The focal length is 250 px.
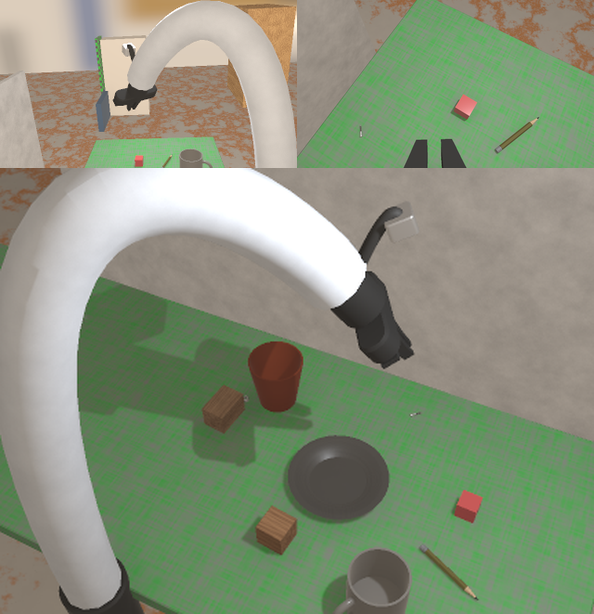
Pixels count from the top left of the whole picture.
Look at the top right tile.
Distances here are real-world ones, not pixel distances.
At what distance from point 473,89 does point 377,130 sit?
193 millimetres

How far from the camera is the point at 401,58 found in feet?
1.639

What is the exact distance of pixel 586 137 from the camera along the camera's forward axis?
464 mm

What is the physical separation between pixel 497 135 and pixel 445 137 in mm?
94

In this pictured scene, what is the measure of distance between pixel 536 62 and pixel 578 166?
0.204m

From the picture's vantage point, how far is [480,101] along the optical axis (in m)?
0.477

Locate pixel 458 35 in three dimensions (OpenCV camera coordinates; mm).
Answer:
(26, -103, 527)

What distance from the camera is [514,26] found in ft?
4.841

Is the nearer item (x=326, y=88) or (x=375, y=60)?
(x=375, y=60)

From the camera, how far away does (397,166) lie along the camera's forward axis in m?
0.428

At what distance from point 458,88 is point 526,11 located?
121.8cm

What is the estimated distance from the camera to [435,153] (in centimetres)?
43.9

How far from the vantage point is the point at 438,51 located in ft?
1.673

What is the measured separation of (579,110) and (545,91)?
70mm

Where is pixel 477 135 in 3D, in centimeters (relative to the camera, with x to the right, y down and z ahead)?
(5.8, 9.2, 45.4)

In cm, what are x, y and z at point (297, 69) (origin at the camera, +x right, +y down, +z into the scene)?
(-42.9, -4.3, 71.5)

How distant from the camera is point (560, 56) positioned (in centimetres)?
142.1

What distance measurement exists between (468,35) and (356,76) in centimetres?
69.6

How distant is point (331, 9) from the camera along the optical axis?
719mm
